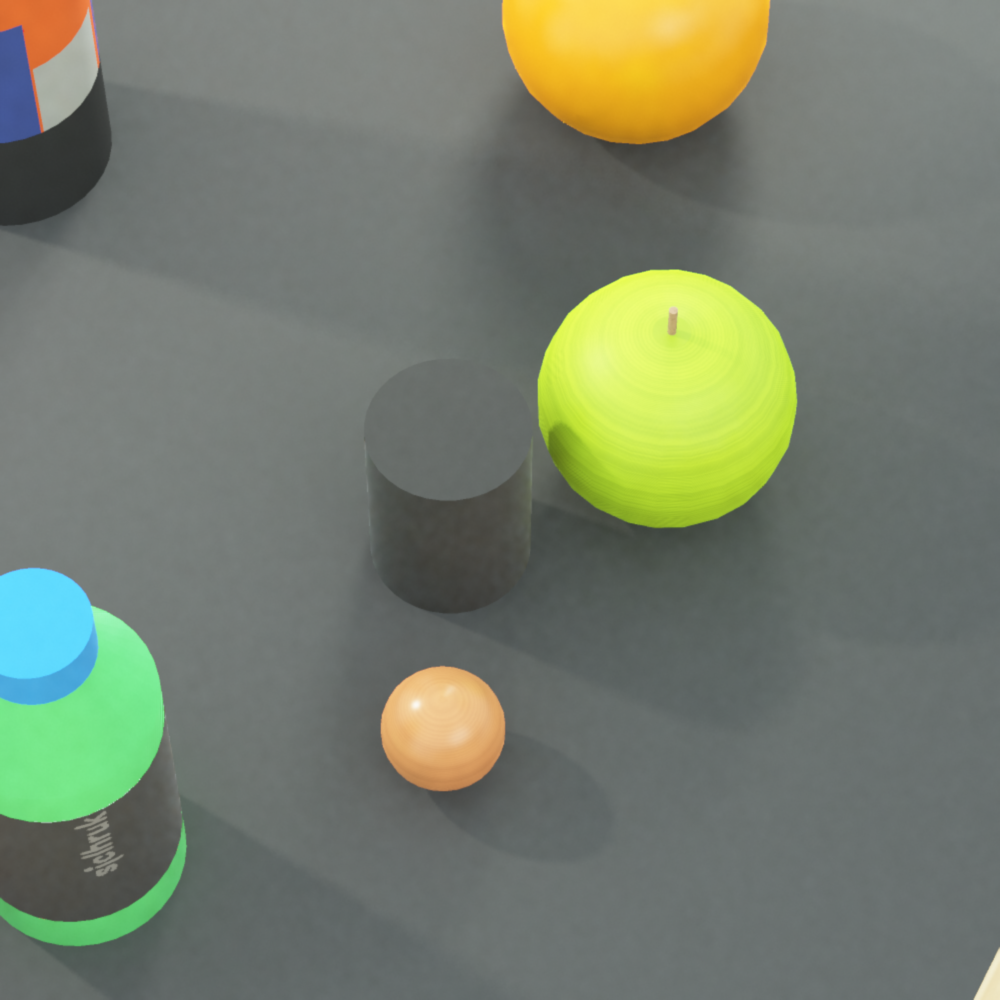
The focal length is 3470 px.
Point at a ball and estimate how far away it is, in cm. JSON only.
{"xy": [443, 728], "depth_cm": 90.8}
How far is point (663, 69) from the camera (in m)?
1.00
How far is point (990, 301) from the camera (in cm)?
101.8
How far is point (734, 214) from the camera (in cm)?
103.5
